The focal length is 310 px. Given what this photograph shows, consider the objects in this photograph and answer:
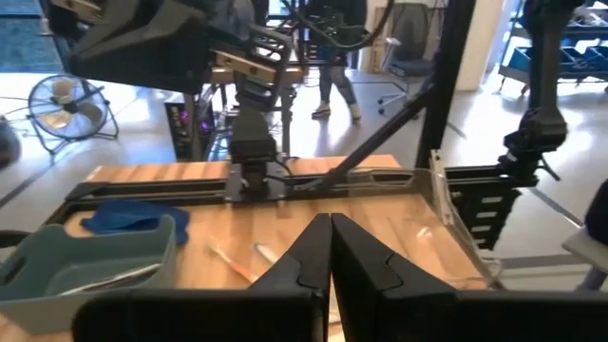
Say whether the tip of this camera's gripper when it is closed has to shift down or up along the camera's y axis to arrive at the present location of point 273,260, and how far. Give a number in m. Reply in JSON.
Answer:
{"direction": "down", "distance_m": 0.122}

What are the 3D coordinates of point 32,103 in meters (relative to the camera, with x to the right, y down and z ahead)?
(-2.378, -0.616, 2.649)

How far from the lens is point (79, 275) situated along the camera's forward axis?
0.471m

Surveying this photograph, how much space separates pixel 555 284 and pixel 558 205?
0.777 m

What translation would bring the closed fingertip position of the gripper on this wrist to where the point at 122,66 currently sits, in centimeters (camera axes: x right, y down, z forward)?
(-11.6, -8.1, 6.7)

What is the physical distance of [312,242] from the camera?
79mm

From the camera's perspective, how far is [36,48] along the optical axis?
12.193 ft

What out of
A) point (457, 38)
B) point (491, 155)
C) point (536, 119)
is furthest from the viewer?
point (491, 155)

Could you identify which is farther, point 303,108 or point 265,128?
point 303,108

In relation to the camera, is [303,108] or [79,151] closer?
[79,151]

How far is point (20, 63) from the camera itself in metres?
3.760

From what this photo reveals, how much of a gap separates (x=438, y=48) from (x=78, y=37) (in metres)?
0.521

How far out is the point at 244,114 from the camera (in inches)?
22.75

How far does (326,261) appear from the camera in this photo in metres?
0.069

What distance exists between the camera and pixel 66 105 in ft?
9.013

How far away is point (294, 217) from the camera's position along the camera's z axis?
1.980 ft

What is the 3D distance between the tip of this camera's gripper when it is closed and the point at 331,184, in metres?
0.548

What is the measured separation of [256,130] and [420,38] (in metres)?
3.148

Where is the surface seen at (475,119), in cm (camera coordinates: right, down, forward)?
(181.6, -58.5, 327.5)

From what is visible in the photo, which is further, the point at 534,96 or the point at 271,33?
the point at 534,96

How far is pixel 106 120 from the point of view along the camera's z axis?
2969 millimetres

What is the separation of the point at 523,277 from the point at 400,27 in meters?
2.581

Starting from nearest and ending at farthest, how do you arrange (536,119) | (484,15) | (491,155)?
(536,119) < (491,155) < (484,15)

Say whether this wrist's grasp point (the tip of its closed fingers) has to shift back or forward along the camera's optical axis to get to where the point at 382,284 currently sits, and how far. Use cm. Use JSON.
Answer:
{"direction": "back", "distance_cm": 5.0}

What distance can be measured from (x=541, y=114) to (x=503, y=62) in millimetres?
4084

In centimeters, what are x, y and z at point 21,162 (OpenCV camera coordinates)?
(-237.0, -9.1, 253.5)

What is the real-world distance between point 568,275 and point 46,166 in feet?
11.843
